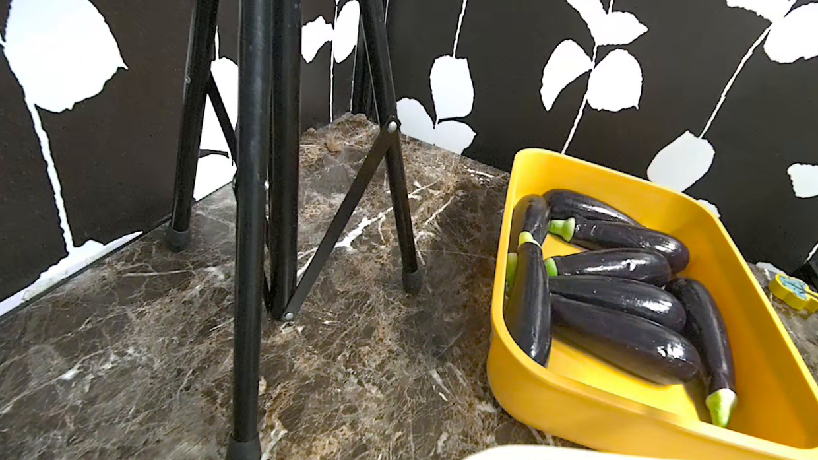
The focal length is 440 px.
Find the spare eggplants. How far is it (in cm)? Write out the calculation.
Pixel: (610, 297)
Edges: (559, 276), (686, 315)
Apparent size = sqrt((686 - 559)^2 + (315 - 276)^2) = 133 px
Actual size: about 12.0 cm
Distance = focal length * actual size / apparent size = 440 * 12.0 / 133 = 39.7 cm
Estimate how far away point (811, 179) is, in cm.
61.3
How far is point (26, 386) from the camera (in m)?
0.271
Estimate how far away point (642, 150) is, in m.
0.663
